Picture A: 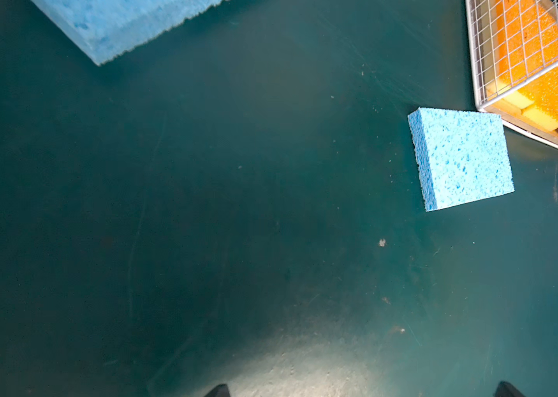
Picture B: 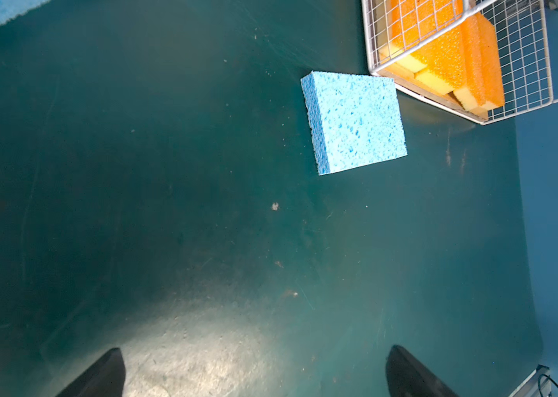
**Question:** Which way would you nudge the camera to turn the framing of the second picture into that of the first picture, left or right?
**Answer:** left

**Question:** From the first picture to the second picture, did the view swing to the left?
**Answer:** no

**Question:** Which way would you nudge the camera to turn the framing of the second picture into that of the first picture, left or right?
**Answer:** left

